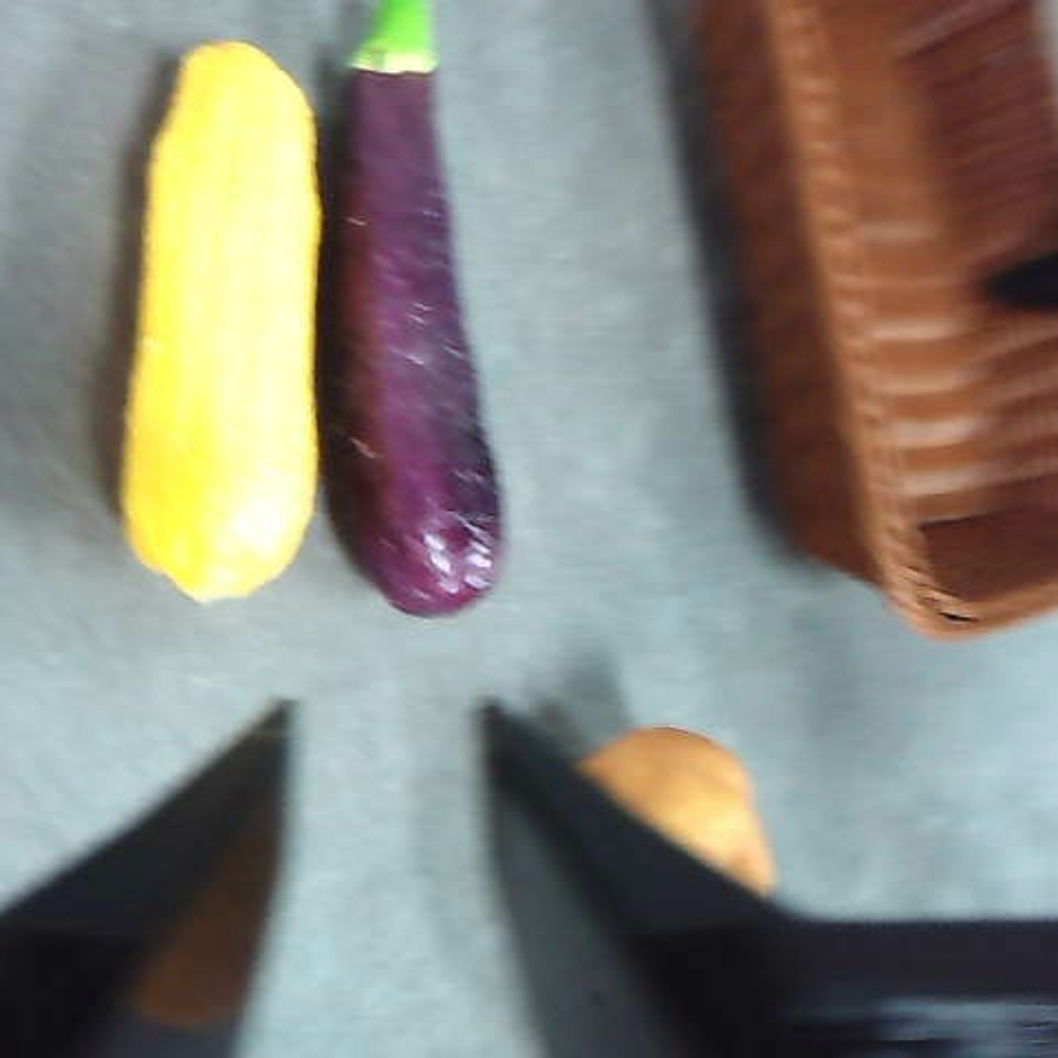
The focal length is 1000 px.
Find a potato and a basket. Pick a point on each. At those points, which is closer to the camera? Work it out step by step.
Potato: at (684, 801), depth ≈ 25.5 cm
Basket: at (900, 289), depth ≈ 43.4 cm
Compare the depths: 25.5 < 43.4
Closer: potato
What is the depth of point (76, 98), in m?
0.243
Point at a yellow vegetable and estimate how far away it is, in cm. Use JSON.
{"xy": [221, 320], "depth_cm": 21.3}
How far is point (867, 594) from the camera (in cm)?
40.4
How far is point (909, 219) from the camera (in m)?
0.434
